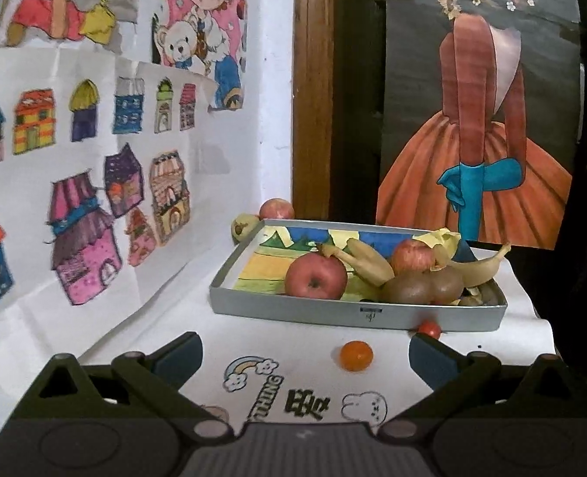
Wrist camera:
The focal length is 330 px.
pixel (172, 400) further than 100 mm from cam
No
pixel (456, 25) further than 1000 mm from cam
No
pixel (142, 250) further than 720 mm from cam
No
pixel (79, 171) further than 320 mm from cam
No
